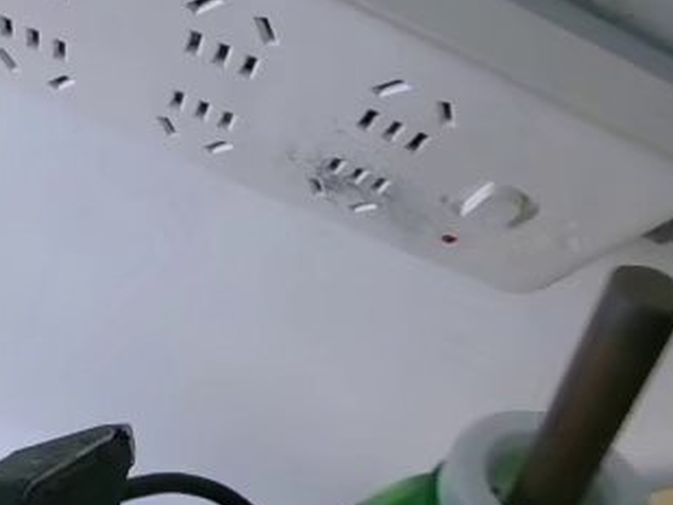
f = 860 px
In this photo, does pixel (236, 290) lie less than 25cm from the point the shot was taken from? no
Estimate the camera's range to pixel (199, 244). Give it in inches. Somewhere near 14.8in.
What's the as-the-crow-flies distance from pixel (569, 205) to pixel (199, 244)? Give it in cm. I get 19.5cm.
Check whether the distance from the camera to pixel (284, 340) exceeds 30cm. yes
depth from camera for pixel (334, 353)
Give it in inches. The depth is 17.5in.
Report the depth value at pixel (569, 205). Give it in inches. Pixel (569, 205) sits about 8.7in away.
